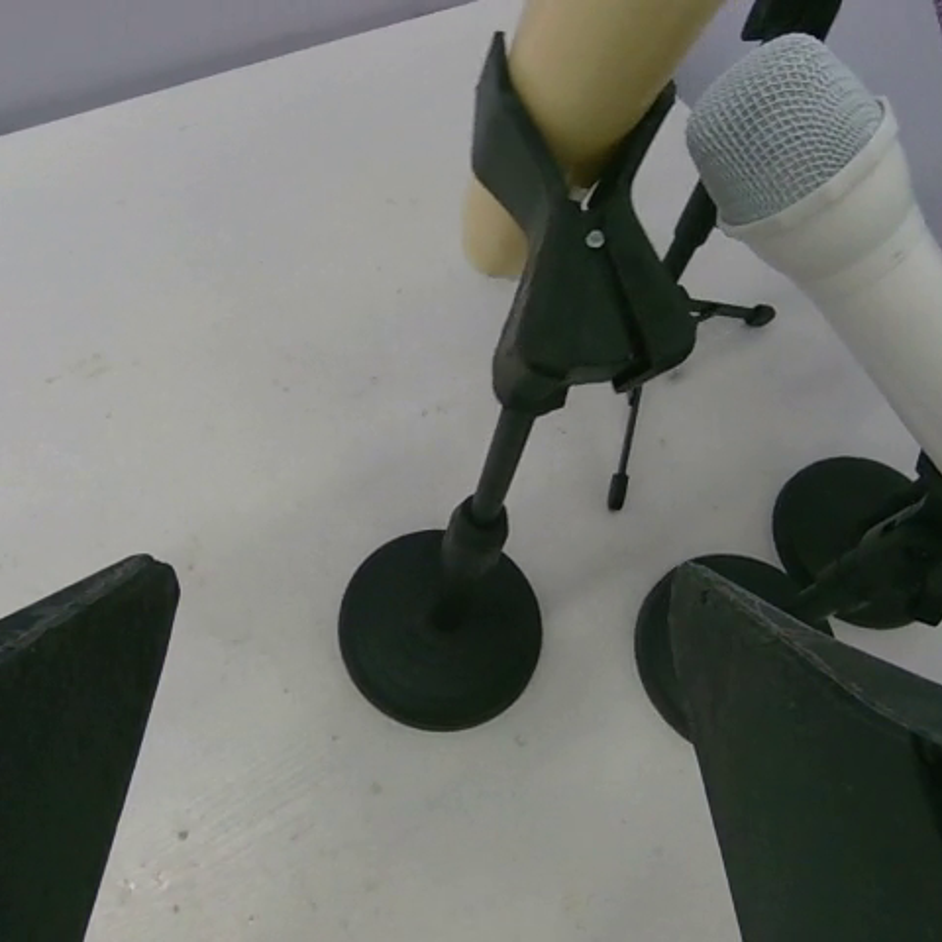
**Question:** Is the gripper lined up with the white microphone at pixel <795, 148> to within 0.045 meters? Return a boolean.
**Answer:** false

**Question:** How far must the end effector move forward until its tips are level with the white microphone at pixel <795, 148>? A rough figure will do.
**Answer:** approximately 11 centimeters

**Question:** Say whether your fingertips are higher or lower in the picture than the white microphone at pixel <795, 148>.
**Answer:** lower

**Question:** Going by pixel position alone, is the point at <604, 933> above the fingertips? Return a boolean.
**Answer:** false

